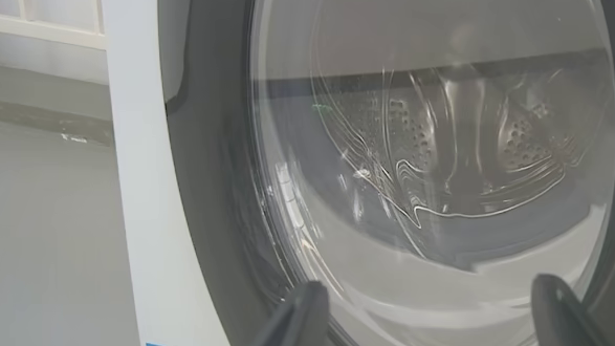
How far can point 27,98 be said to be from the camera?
1583 mm

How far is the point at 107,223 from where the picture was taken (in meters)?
1.159

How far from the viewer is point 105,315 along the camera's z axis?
0.887m

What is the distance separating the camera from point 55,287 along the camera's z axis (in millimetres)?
954

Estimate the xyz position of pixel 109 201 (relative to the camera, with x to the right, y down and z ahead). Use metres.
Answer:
(-0.411, 0.068, 1.245)

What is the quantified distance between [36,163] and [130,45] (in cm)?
102.7

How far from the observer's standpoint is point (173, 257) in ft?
1.856

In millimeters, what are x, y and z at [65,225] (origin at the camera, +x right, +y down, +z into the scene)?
(-459, 109, 1142)

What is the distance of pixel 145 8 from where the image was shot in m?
0.475

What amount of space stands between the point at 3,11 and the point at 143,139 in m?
1.309

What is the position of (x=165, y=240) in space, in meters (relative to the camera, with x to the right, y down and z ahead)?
(-0.137, 0.069, 0.560)

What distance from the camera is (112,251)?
1.062m

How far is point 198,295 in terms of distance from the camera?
1.887ft

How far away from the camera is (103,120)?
4.925ft
